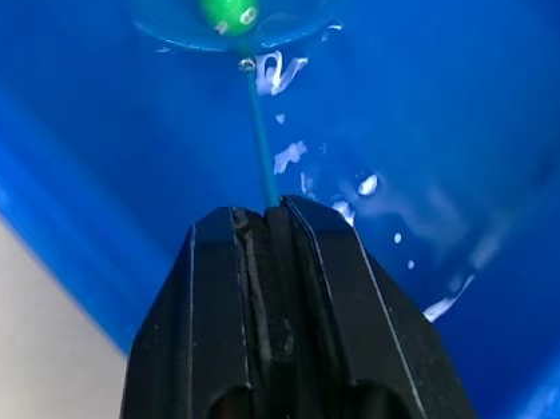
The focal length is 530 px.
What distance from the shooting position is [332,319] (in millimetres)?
62

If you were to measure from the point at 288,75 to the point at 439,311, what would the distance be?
0.280 ft

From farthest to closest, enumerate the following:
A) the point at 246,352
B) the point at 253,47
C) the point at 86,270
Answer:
the point at 253,47
the point at 86,270
the point at 246,352

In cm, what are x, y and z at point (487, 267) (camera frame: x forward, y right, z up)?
(17.0, 6.4, -1.8)

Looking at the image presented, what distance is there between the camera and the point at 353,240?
2.92 inches

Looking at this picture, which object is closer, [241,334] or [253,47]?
[241,334]

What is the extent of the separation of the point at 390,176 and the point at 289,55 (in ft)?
0.163

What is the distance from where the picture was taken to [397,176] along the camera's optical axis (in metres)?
0.169

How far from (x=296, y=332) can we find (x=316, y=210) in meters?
0.023

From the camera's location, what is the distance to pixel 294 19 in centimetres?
16.0

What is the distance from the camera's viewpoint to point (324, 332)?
6.3cm

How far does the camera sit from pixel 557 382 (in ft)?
0.336

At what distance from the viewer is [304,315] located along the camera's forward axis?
0.068 meters

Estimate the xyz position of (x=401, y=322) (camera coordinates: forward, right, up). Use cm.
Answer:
(6.4, 1.4, -1.3)

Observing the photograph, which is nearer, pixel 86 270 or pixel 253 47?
pixel 86 270

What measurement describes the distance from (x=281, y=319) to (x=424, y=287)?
110 mm

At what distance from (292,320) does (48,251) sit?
0.182 ft

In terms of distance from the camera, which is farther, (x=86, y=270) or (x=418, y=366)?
(x=86, y=270)

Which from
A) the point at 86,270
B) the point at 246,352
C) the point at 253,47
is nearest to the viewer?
the point at 246,352

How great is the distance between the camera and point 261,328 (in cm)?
6.3

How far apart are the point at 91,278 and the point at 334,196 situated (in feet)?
0.279

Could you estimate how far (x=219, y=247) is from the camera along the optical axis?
0.238 feet

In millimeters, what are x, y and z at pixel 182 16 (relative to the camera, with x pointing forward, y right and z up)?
(154, -30, 59)
